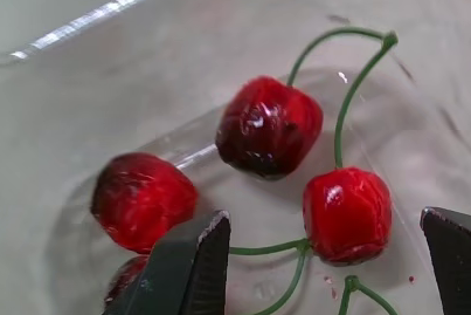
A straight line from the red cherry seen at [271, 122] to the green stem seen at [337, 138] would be 3 cm long.
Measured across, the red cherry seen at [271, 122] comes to 3 cm.
